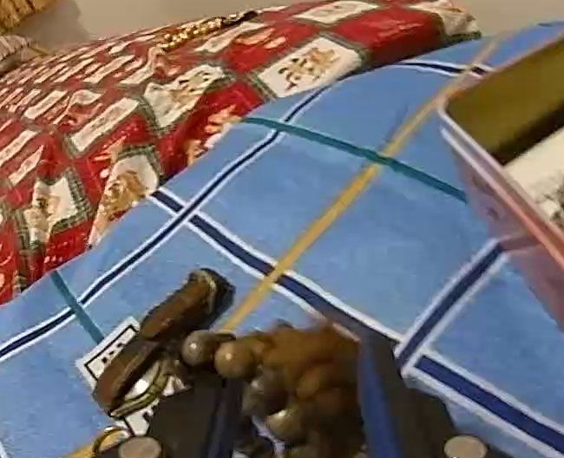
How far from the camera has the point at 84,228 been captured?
1.181 ft

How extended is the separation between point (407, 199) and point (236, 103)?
0.21 metres

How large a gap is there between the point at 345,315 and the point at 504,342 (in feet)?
0.20

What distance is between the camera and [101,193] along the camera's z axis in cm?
38.1

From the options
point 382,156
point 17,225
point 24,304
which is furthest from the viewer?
point 17,225

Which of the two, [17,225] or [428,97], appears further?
[17,225]

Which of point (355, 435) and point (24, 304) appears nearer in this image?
point (355, 435)

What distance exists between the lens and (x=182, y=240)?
0.27m

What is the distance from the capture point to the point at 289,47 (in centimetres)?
44.8

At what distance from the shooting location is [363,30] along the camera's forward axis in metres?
0.44

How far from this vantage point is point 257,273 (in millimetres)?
235

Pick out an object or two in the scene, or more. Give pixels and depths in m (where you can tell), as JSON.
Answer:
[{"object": "blue checked cloth", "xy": [306, 180], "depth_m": 0.262}, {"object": "brown wooden bead strand", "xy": [306, 363]}]

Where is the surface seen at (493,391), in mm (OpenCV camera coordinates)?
(64, 50, 149)

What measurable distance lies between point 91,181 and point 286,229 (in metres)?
0.22

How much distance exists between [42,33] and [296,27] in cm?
191.7

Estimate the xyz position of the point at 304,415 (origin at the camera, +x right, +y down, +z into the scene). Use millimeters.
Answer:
(5, 45, 124)

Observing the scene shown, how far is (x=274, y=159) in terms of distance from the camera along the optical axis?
0.28 m

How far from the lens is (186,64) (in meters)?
0.52
